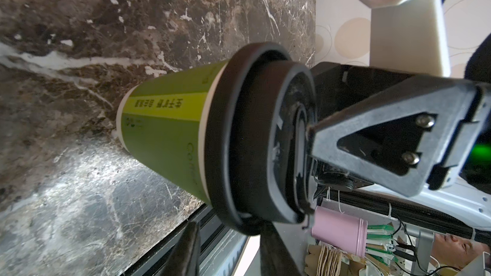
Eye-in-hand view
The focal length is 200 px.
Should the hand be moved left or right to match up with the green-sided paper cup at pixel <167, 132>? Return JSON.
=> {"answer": "left"}
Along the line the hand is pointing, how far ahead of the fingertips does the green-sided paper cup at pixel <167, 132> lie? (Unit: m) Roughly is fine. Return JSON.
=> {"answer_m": 0.02}
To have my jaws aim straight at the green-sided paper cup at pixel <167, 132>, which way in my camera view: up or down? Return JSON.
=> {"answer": "up"}
